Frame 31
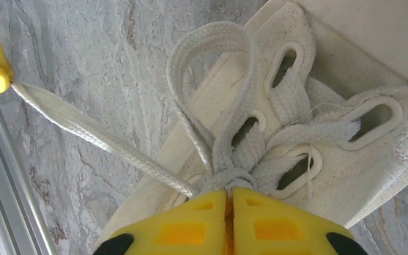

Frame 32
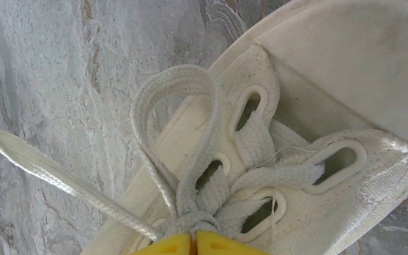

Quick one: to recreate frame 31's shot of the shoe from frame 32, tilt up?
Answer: no
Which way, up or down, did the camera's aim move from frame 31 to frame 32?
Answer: up
